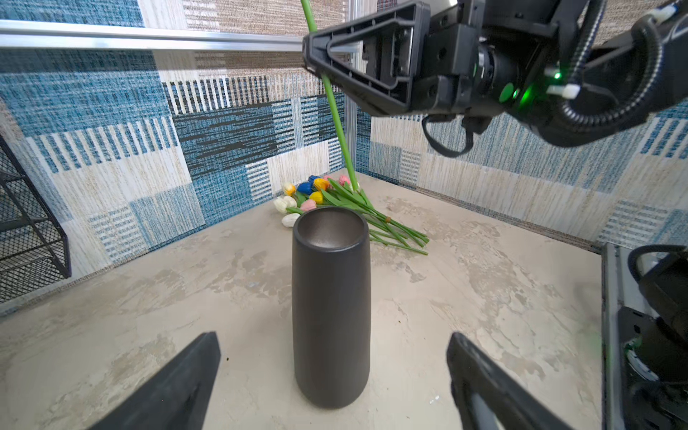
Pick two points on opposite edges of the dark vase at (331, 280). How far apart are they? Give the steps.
Physical size ≈ 21.6 cm
Opposite edges: (331, 206), (331, 409)
Apparent size = 409 − 206 = 203 px
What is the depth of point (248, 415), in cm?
28.2
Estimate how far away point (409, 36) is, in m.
0.165
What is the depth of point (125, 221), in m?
0.516
